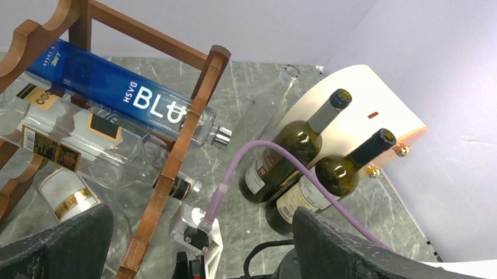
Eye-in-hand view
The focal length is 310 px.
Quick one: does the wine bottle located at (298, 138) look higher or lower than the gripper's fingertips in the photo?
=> higher
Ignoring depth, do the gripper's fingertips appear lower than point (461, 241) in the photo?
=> no
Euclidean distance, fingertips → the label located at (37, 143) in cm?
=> around 31 centimetres
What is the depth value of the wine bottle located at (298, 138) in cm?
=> around 49 centimetres
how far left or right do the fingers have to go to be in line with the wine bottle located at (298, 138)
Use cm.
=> 14 centimetres right
